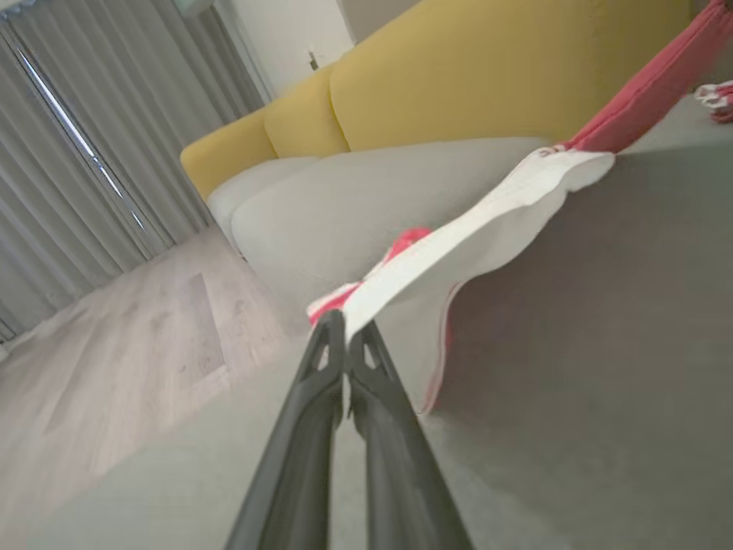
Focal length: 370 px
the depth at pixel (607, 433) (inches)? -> 7.2
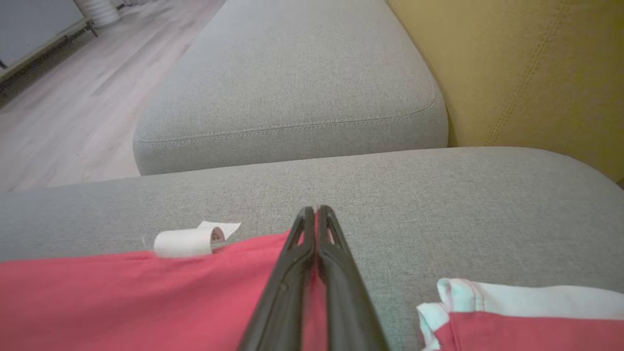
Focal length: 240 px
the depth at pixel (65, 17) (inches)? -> 75.9
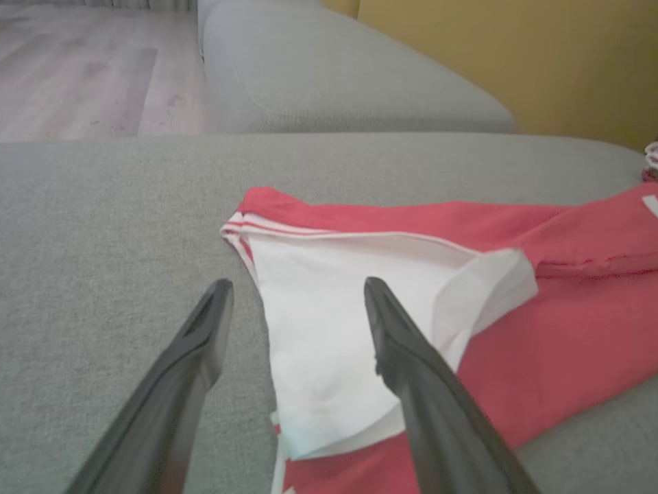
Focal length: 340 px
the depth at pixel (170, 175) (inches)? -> 10.1
